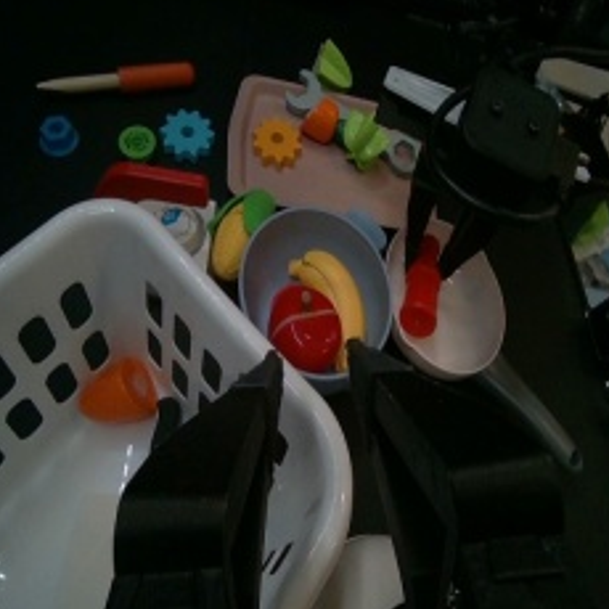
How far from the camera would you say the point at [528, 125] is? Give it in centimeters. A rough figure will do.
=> 24 cm.
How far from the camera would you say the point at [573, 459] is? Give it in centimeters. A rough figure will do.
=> 36 cm.
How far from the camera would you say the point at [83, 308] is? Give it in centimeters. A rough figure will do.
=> 26 cm.
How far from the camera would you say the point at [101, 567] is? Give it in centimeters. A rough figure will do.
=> 26 cm.
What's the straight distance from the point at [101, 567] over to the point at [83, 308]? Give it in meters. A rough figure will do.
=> 0.12 m.
